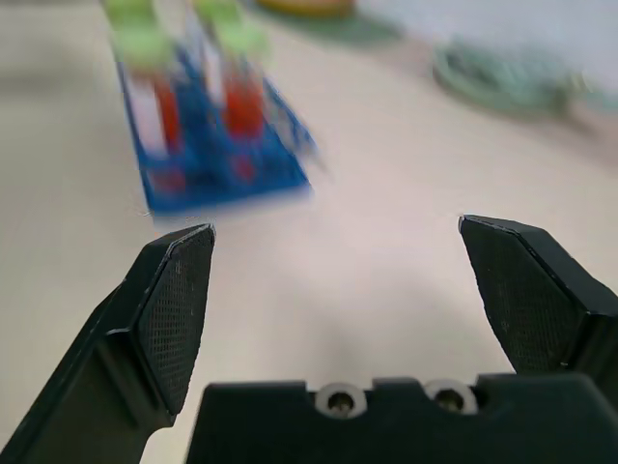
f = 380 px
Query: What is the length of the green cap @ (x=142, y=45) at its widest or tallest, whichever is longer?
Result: 3.5 centimeters
